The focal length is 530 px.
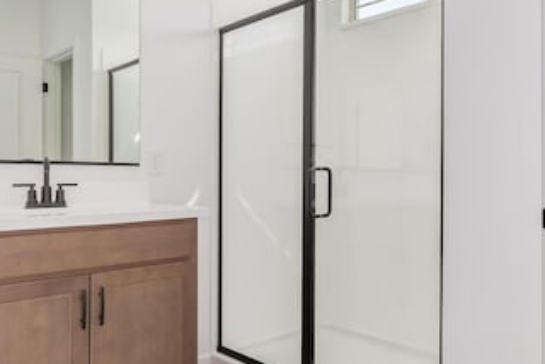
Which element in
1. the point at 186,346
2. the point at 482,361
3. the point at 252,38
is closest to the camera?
the point at 482,361

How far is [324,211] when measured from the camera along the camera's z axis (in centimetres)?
247

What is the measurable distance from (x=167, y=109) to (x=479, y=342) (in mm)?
1929

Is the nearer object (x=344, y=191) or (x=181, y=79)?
(x=344, y=191)

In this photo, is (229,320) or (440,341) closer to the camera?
(440,341)

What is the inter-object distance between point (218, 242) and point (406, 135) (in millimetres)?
1320

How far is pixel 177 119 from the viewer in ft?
9.49

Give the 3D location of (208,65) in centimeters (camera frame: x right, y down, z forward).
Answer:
(-33, -64, 302)

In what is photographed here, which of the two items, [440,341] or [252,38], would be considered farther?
[252,38]

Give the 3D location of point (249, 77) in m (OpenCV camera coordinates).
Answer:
(-0.11, -0.55, 2.86)

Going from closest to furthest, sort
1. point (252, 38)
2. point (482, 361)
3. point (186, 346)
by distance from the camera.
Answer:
point (482, 361)
point (186, 346)
point (252, 38)

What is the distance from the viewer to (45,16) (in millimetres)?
2497

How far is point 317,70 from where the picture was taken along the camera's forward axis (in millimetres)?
2462

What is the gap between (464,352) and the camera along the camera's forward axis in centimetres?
164

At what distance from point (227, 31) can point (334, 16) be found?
2.60ft

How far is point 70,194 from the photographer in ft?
8.30

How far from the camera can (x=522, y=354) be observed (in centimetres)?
148

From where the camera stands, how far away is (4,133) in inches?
94.0

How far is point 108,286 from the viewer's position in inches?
79.1

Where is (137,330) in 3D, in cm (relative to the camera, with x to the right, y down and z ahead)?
(-49, 55, 209)

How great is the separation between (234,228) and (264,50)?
37.9 inches

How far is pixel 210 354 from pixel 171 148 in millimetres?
1130

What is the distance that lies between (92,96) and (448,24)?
65.8 inches
